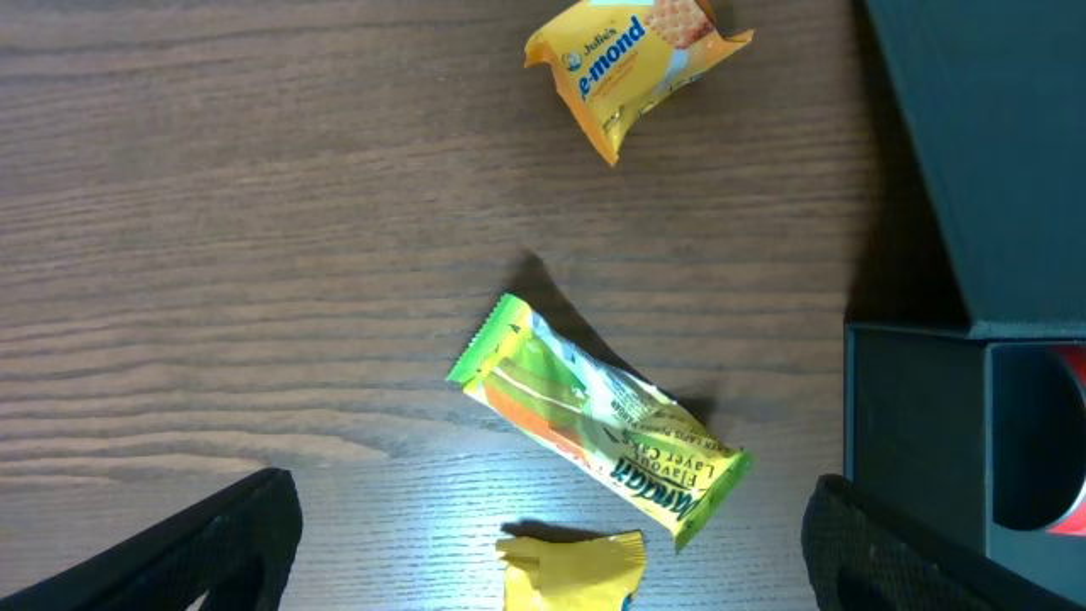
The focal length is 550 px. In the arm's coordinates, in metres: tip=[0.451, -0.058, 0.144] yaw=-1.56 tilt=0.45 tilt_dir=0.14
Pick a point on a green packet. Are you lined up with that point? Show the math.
Green packet: pixel (601, 416)
Where the gripper would land: (564, 389)
Offset right in the image ≈ 0.015 m
Offset up in the image ≈ -0.011 m
Image right, in the arm's axes = (cos(yaw), sin(yaw)) = (cos(-1.56), sin(-1.56)) = (0.011, -1.000)
Image up, in the arm's axes = (-sin(yaw), cos(yaw)) = (1.000, 0.011)
Move = offset right × image right + offset up × image up = 0.015 × (0.011, -1.000) + (-0.011) × (1.000, 0.011) = (-0.011, -0.015) m
New position = tip + move = (0.451, -0.058) + (-0.011, -0.015) = (0.440, -0.073) m
Length of the move = √((-0.011)² + (-0.015)²) = 0.019 m
Lined up (within 0.02 m)? 0.019 < 0.02, so yes
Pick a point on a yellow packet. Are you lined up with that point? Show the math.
Yellow packet: pixel (564, 576)
Where the gripper would land: (564, 389)
Offset right in the image ≈ 0.000 m
Offset up in the image ≈ -0.079 m
Image right, in the arm's axes = (cos(yaw), sin(yaw)) = (cos(-1.56), sin(-1.56)) = (0.011, -1.000)
Image up, in the arm's axes = (-sin(yaw), cos(yaw)) = (1.000, 0.011)
Move = offset right × image right + offset up × image up = 0.000 × (0.011, -1.000) + (-0.079) × (1.000, 0.011) = (-0.079, -0.001) m
New position = tip + move = (0.451, -0.058) + (-0.079, -0.001) = (0.372, -0.059) m
Length of the move = √((-0.079)² + (-0.001)²) = 0.079 m
Lined up (within 0.02 m)? 0.079 ≥ 0.02, so no
